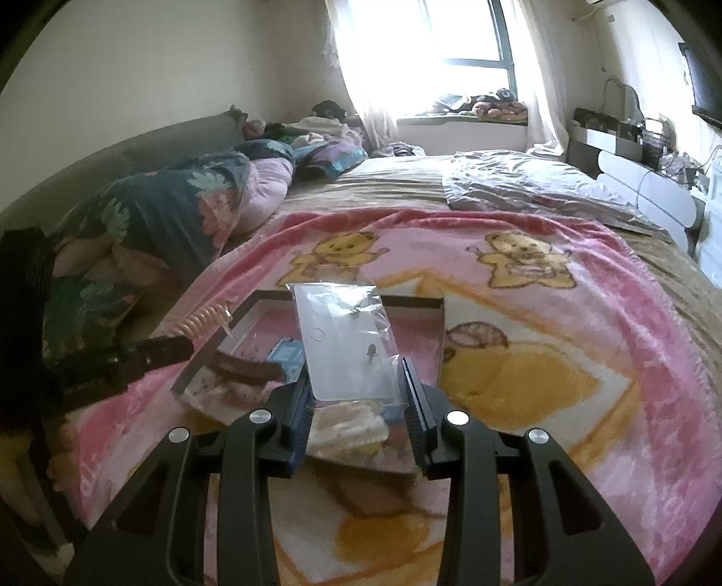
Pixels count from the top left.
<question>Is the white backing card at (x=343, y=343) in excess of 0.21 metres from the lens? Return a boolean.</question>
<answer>false</answer>
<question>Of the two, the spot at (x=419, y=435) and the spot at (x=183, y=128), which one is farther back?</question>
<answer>the spot at (x=183, y=128)</answer>
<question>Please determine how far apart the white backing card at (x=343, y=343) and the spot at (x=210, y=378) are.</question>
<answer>0.256 metres</answer>
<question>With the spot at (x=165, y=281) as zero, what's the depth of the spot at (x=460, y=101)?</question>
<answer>1.557 metres</answer>
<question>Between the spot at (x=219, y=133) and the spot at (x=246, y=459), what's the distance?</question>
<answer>2.106 metres</answer>
